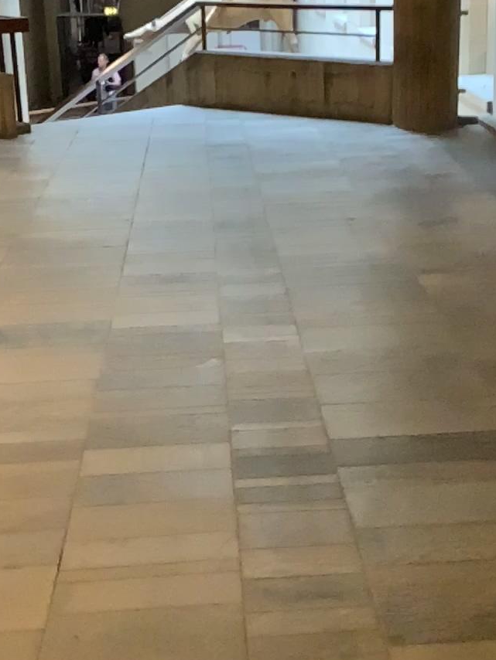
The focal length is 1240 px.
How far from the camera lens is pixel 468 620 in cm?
281

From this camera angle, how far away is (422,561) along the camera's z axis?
10.1 ft

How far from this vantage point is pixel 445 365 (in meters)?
4.43

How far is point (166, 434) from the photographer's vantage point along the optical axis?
12.9 feet

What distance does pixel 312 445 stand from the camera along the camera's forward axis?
12.5 ft

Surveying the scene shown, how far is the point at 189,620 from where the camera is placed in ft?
9.37
